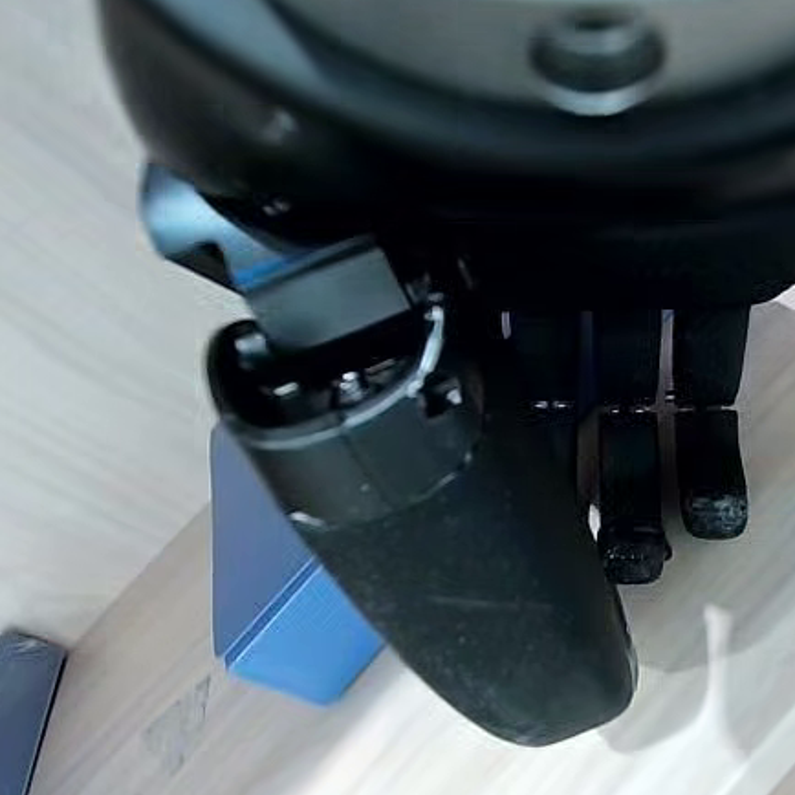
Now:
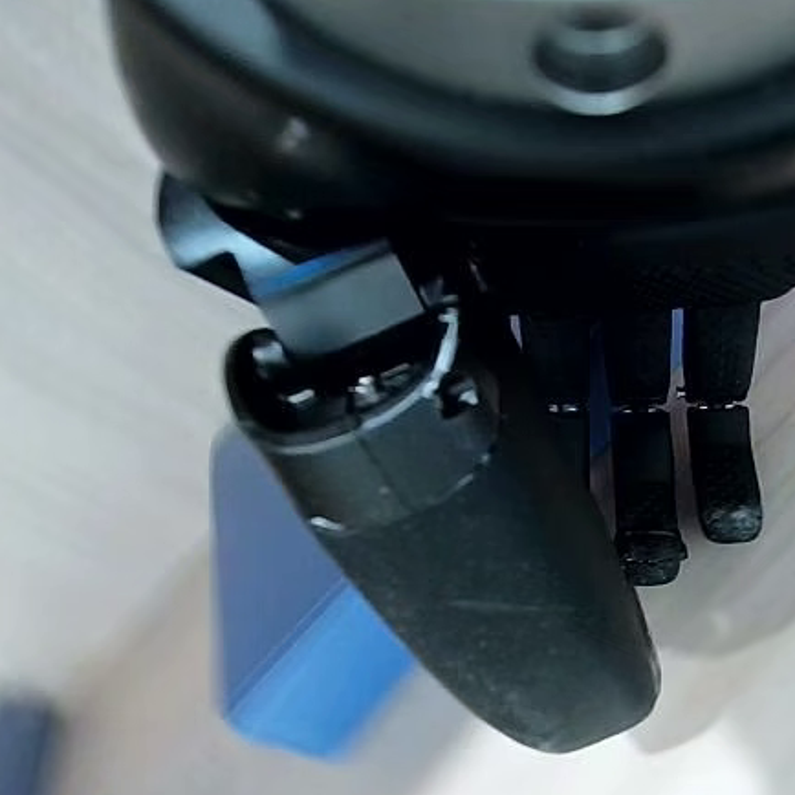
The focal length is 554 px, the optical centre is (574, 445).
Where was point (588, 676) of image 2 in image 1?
on the gripper
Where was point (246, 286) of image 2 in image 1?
on the gripper
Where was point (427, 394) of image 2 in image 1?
moved
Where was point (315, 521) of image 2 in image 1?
on the gripper
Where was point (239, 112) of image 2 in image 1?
on the gripper
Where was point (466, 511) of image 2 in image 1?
on the gripper
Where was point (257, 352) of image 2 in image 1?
on the gripper
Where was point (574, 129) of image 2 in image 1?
on the gripper
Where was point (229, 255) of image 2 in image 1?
on the gripper
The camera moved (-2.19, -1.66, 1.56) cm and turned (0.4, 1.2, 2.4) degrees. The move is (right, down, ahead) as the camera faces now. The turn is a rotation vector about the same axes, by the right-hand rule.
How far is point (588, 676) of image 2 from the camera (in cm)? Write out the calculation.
Match in image 1: it moves with the camera, so can't triangulate
Estimated depth ≈ 8.1 cm
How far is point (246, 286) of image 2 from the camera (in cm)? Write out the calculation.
Match in image 1: it moves with the camera, so can't triangulate
Estimated depth ≈ 5.8 cm
